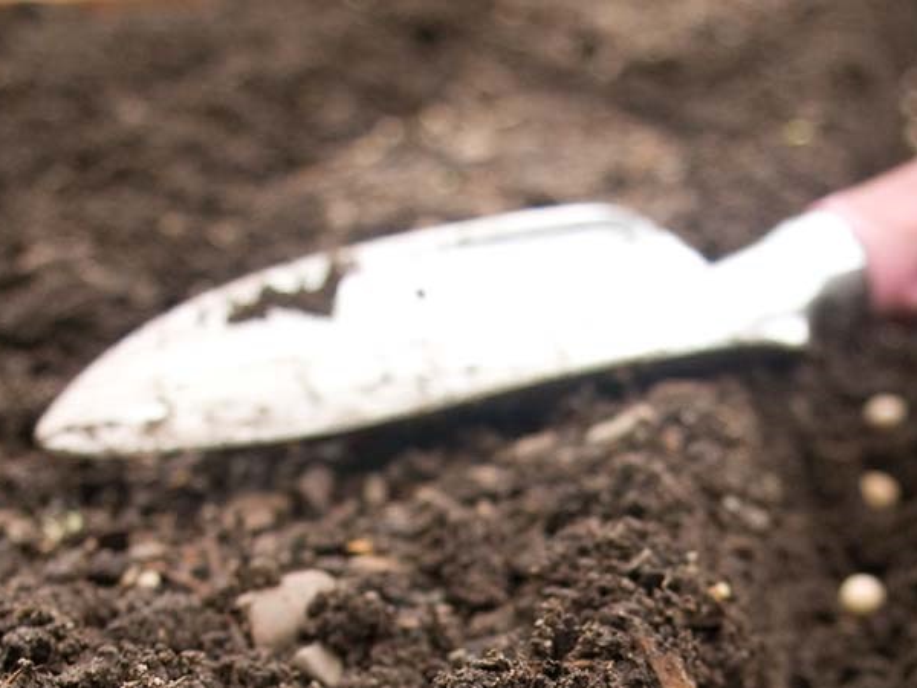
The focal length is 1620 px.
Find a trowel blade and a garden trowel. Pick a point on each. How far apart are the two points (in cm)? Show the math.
Trowel blade: at (402, 334), depth ≈ 30.3 cm
Garden trowel: at (659, 286), depth ≈ 31.7 cm
Offset in the image plane ≈ 4.9 cm
Depth offset = 31.7 - 30.3 = 1.4 cm
Total distance = sqrt(offset in the image plane^2 + depth offset^2) = sqrt(4.9^2 + 1.4^2) = 5.1 cm
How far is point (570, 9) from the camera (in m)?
0.44
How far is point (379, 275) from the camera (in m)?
0.31
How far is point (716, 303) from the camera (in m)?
0.32
